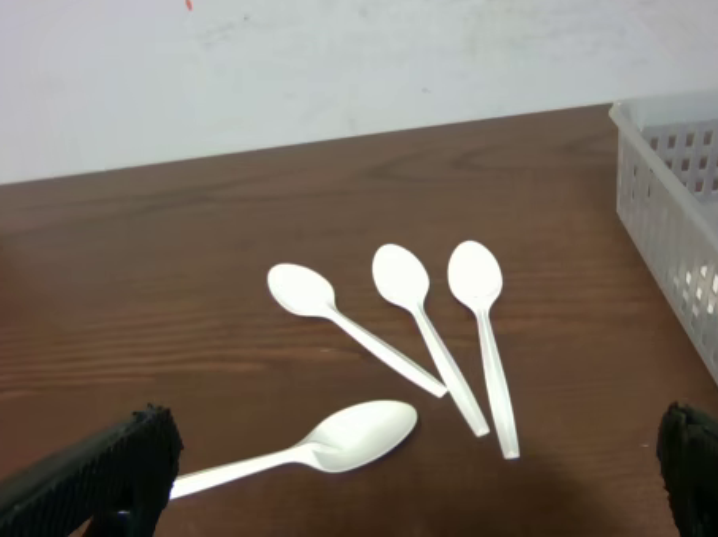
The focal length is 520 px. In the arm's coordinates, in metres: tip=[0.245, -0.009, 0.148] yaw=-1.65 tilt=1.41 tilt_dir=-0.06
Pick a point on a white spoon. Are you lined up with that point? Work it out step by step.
White spoon: at (301, 290)
Spot straight below the gripper: below the image
Offset right in the image ≈ -0.097 m
Offset up in the image ≈ 0.229 m
Image right, in the arm's axes = (cos(yaw), sin(yaw)) = (cos(-1.65), sin(-1.65)) = (-0.079, -0.997)
Image up, in the arm's axes = (-sin(yaw), cos(yaw)) = (0.997, -0.079)
Move = offset right × image right + offset up × image up = -0.097 × (-0.079, -0.997) + 0.229 × (0.997, -0.079) = (0.236, 0.079) m
Goal = tip + move = (0.245, -0.009) + (0.236, 0.079) = (0.481, 0.070) m
Length of the move = √(0.236² + 0.079²) = 0.249 m
Lined up (within 0.02 m)? 0.249 ≥ 0.02, so no
